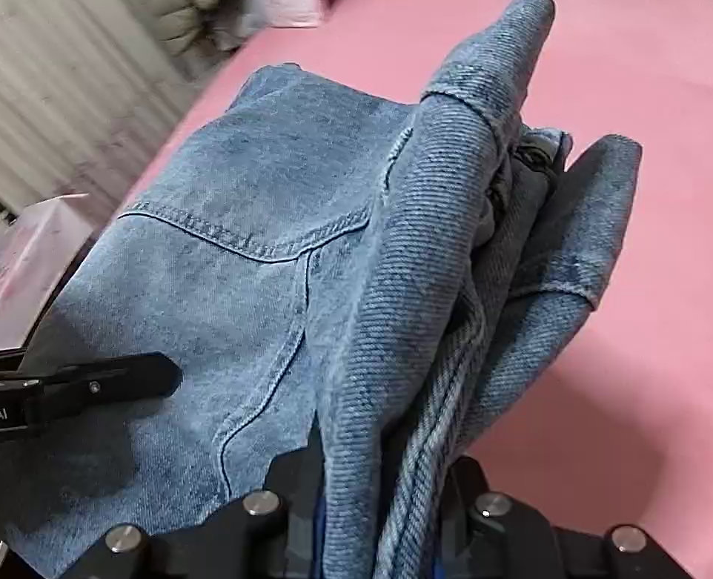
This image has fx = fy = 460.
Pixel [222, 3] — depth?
Looks like 157.9 cm.
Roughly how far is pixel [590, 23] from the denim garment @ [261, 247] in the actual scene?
It's about 71.2 cm.
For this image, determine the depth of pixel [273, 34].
Looks like 125.3 cm.
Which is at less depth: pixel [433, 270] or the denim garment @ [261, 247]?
Should be pixel [433, 270].
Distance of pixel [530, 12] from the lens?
The depth is 10.3 cm.
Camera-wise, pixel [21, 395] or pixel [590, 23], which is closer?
That would be pixel [21, 395].
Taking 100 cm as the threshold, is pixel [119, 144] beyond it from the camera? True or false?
true
